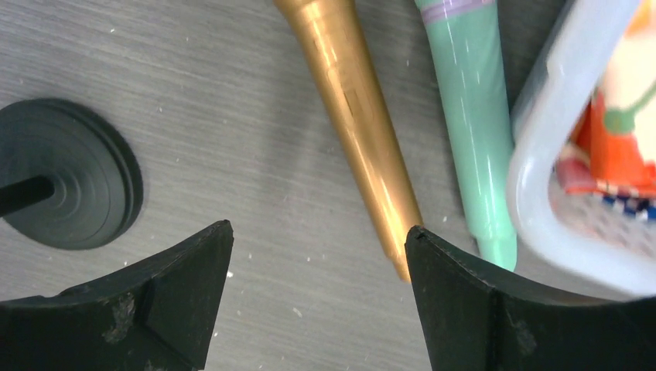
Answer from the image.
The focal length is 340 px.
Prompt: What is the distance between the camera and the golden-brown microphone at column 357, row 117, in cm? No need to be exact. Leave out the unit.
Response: 18

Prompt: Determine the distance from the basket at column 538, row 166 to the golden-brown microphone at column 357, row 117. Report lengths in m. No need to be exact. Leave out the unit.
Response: 0.09

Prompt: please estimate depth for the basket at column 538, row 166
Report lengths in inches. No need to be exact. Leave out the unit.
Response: 4

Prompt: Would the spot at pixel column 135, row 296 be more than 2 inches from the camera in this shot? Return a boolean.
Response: true

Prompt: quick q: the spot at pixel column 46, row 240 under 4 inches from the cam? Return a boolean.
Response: false

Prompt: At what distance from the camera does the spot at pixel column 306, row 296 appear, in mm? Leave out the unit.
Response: 264

